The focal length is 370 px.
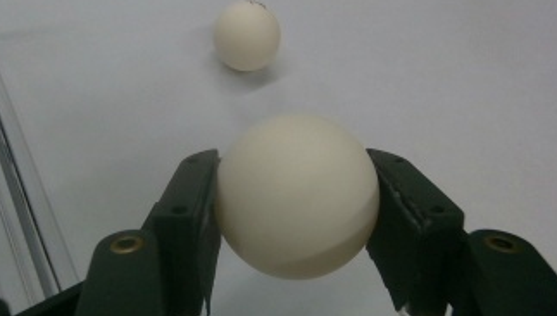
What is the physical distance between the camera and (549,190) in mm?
240

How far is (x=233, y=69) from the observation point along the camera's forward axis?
0.748 feet

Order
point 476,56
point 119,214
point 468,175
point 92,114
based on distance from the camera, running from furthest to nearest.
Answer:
point 476,56 → point 468,175 → point 92,114 → point 119,214

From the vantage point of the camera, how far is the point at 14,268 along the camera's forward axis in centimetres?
14.3

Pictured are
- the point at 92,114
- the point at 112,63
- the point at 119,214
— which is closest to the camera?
the point at 119,214

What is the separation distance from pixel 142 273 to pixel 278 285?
0.374 ft

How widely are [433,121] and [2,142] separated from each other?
0.802 feet

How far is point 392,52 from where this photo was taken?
0.898 feet

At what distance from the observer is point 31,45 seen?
0.656 feet

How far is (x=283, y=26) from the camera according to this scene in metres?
0.260

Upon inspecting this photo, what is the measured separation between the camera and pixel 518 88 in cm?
28.7

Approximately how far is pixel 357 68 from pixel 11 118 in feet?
0.678

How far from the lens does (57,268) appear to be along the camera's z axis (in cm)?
14.7

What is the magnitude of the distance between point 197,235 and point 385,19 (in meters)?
0.270

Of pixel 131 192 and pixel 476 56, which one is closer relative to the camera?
pixel 131 192

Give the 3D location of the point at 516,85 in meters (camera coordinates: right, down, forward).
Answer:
(0.177, -0.054, 0.289)

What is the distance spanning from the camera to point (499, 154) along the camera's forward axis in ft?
0.806

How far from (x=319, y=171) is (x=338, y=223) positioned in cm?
1.0

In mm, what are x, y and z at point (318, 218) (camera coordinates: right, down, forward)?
(7, 11, 68)

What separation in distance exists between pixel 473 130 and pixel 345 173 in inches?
8.46

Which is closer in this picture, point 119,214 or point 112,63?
point 119,214

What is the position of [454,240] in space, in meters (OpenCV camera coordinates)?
(0.029, 0.014, 0.063)

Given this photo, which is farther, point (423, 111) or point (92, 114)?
point (423, 111)
